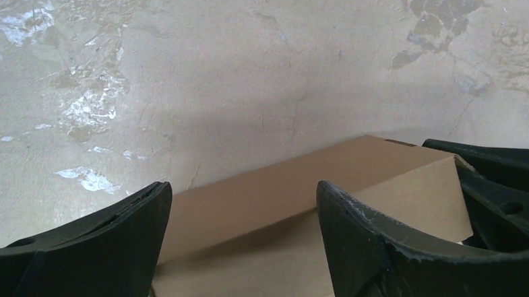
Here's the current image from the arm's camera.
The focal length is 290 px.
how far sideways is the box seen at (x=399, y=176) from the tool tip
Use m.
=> 0.084 meters right
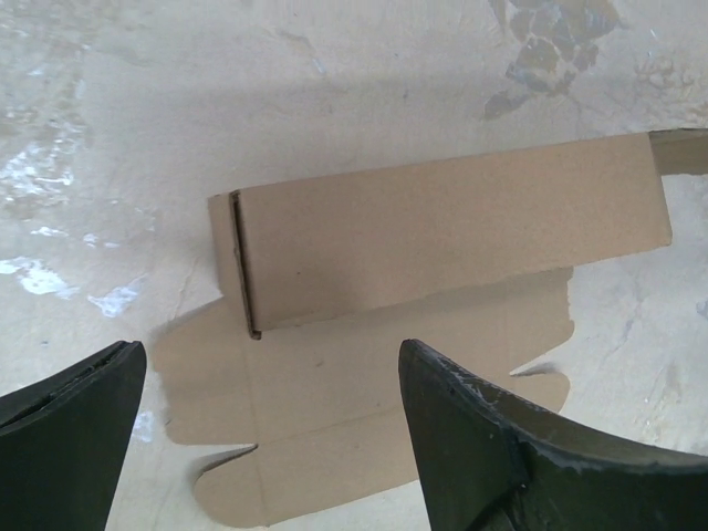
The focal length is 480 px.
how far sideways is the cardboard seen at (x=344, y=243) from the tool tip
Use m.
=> 0.025 meters right
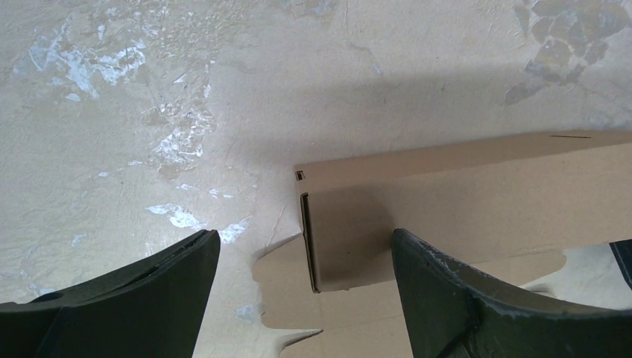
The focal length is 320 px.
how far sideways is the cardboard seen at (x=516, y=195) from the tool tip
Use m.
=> 0.106 meters right
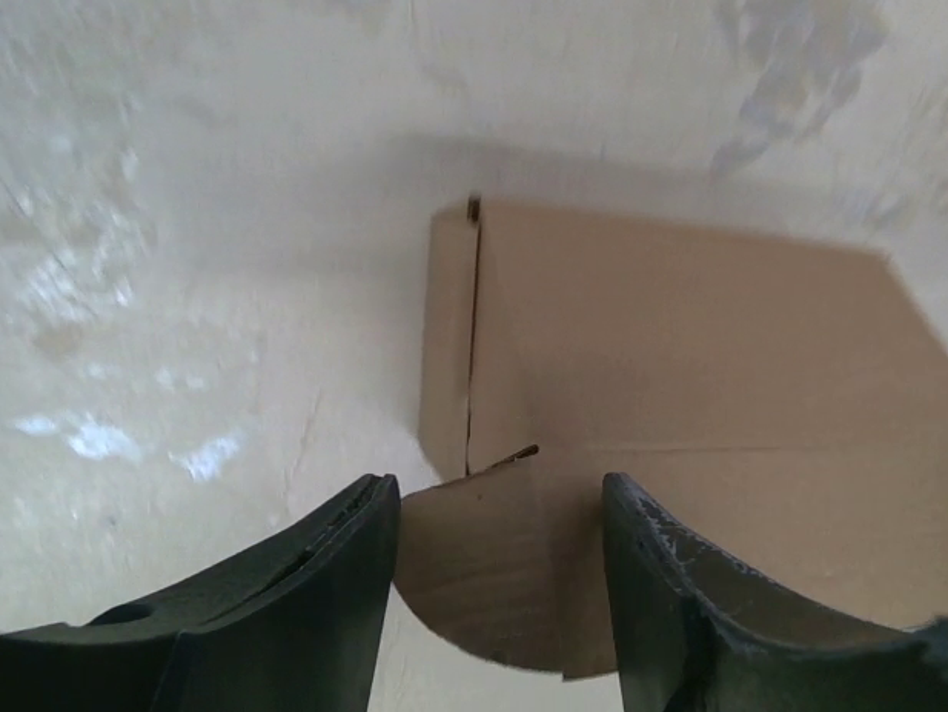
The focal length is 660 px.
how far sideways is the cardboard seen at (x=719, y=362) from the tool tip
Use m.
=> 0.063 meters right
